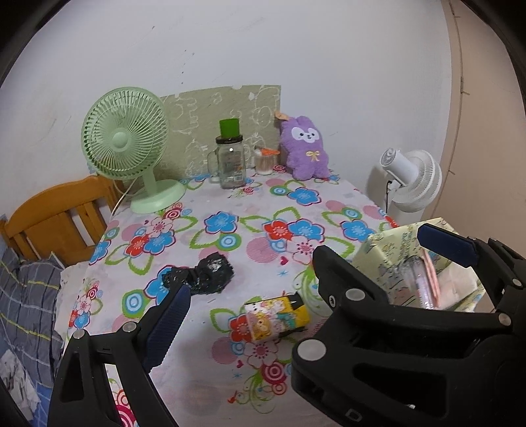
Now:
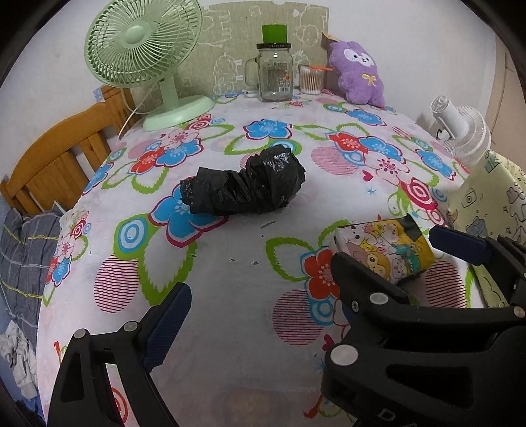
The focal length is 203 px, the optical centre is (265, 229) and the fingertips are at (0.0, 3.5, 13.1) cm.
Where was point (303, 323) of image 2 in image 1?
[227, 353]
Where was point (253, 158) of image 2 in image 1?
[201, 262]
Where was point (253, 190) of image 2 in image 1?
[202, 282]
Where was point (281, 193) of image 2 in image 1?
[217, 283]
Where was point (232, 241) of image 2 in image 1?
[191, 310]
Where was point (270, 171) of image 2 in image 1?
[210, 271]
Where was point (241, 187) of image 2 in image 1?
[195, 279]
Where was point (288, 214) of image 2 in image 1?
[223, 294]
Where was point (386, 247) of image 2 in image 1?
[272, 314]
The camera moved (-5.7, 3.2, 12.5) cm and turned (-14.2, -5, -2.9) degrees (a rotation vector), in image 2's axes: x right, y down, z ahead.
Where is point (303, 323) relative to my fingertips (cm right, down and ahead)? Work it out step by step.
In image 1: (227, 353)
Lens distortion: too large to triangulate
Estimated depth ≈ 11.7 cm
Right of the camera ≈ 2.4 cm
Down from the camera ≈ 5.9 cm
From the fingertips = (right, down, depth) - fingertips = (2.4, 5.9, 11.7) - (0.0, 3.5, 13.1) = (2.4, 2.4, -1.4) cm
Would the fingertips close on that exact spot? no
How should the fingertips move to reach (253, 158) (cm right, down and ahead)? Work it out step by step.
In image 1: (201, 262)
Lens distortion: too large to triangulate
Estimated depth ≈ 16.1 cm
Right of the camera ≈ -0.9 cm
Down from the camera ≈ -5.9 cm
From the fingertips = (right, down, depth) - fingertips = (-0.9, -5.9, 16.1) - (0.0, 3.5, 13.1) = (-0.9, -9.4, 3.0) cm
Would the fingertips close on that exact spot? no
